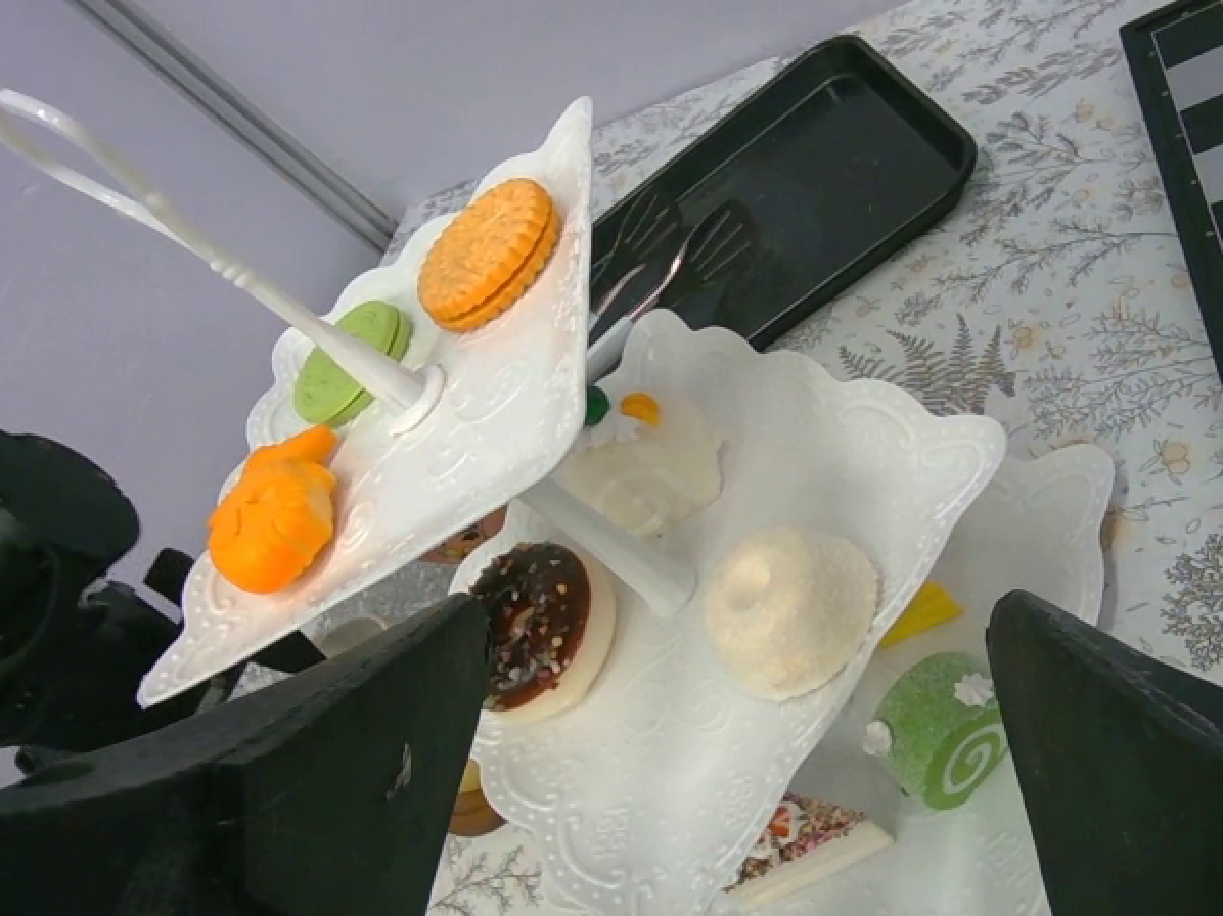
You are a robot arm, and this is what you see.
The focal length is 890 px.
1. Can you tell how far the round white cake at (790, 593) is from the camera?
258 millimeters
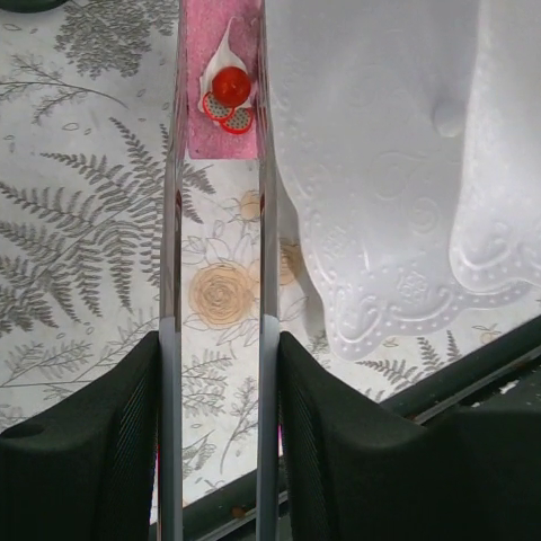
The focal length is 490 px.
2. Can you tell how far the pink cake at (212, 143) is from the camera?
163 millimeters
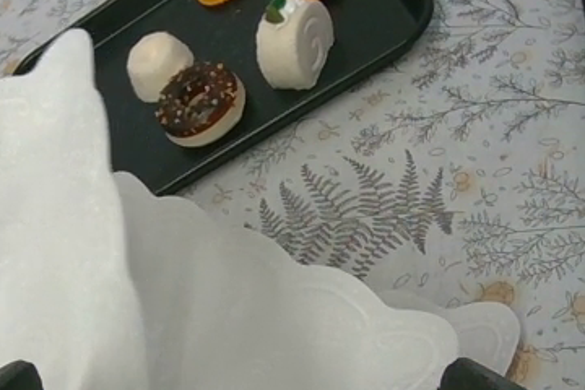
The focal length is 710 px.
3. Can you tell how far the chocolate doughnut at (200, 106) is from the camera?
522 millimeters
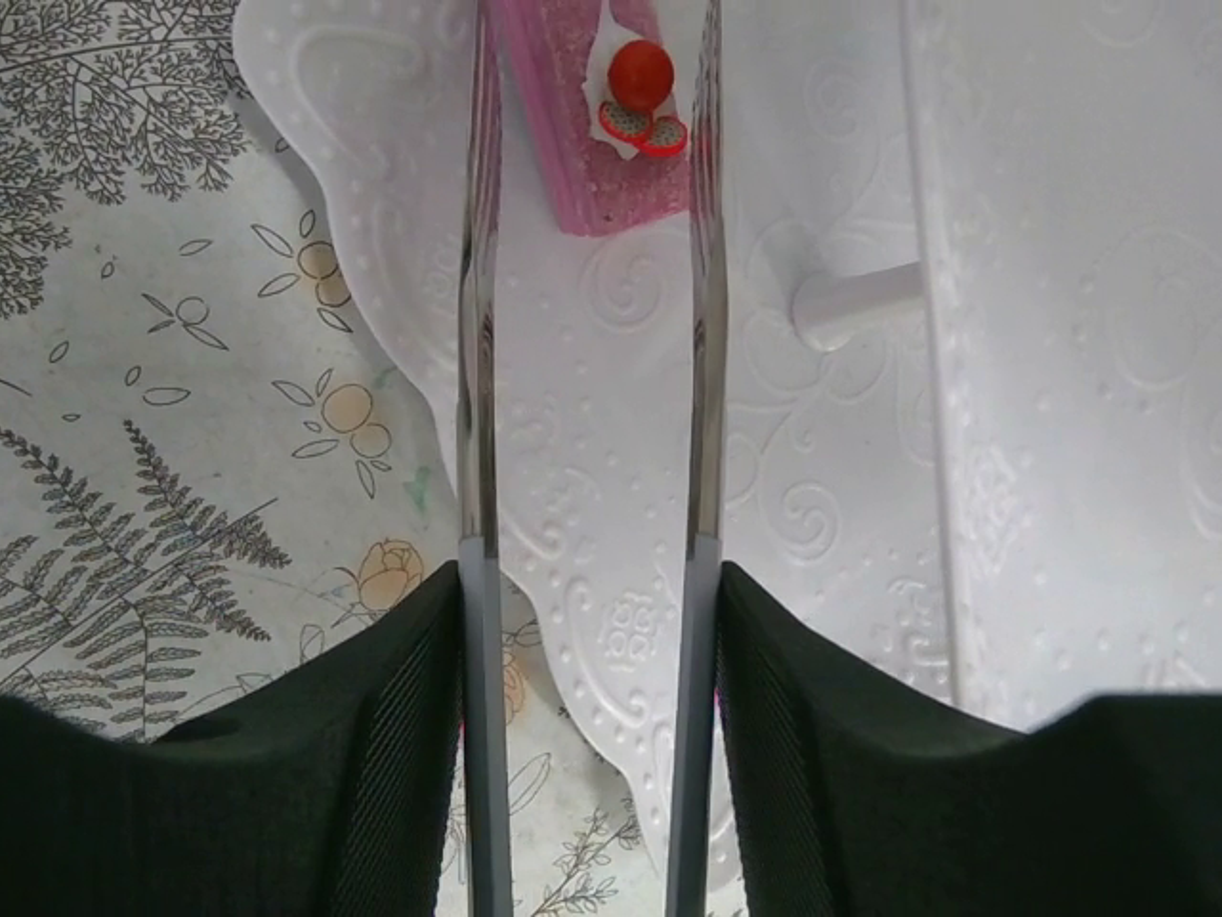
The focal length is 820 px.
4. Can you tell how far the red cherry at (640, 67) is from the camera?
175 millimeters
